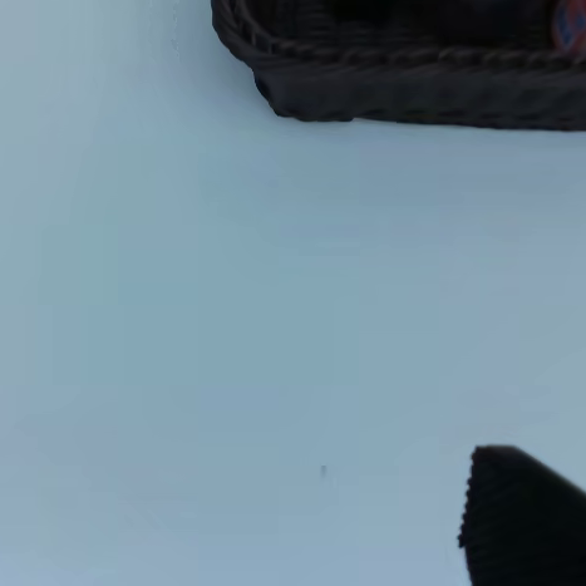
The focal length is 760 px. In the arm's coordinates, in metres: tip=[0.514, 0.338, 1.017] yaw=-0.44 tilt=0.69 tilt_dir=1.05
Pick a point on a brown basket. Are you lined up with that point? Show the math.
Brown basket: pixel (321, 70)
Where the gripper would land if lowered straight down: (174, 501)
Gap right in the picture ≈ 0.063 m
Gap up in the picture ≈ 0.185 m
Picture right, in the arm's axes = (cos(yaw), sin(yaw)) = (cos(-0.44), sin(-0.44)) = (0.905, -0.426)
Picture up, in the arm's axes = (-sin(yaw), cos(yaw)) = (0.426, 0.905)
Move = gap right × picture right + gap up × picture up = 0.063 × (0.905, -0.426) + 0.185 × (0.426, 0.905) = (0.136, 0.141) m
Target = tip + move = (0.514, 0.338) + (0.136, 0.141) = (0.650, 0.479) m
Distance to move = √(0.136² + 0.141²) = 0.196 m
Lined up (within 0.02 m)? 0.196 ≥ 0.02, so no
